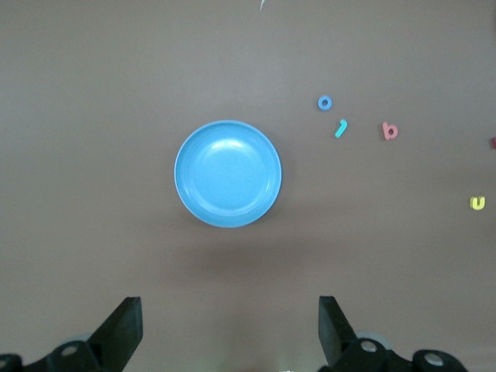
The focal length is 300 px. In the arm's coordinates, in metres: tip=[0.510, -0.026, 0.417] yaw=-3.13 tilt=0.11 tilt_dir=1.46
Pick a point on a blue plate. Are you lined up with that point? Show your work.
Blue plate: at (228, 173)
Where the gripper would land: (248, 179)
Offset right in the image ≈ -0.038 m
Offset up in the image ≈ 0.012 m
Image right, in the arm's axes = (cos(yaw), sin(yaw)) = (cos(-3.13), sin(-3.13)) = (-1.000, -0.012)
Image up, in the arm's axes = (-sin(yaw), cos(yaw)) = (0.012, -1.000)
Move = offset right * image right + offset up * image up = -0.038 * (-1.000, -0.012) + 0.012 * (0.012, -1.000) = (0.038, -0.012) m
Target = tip + move = (0.510, -0.026) + (0.038, -0.012) = (0.548, -0.038) m
Distance to move = sqrt(0.038^2 + (-0.012)^2) = 0.040 m
Lined up (within 0.02 m)? 0.040 >= 0.02, so no
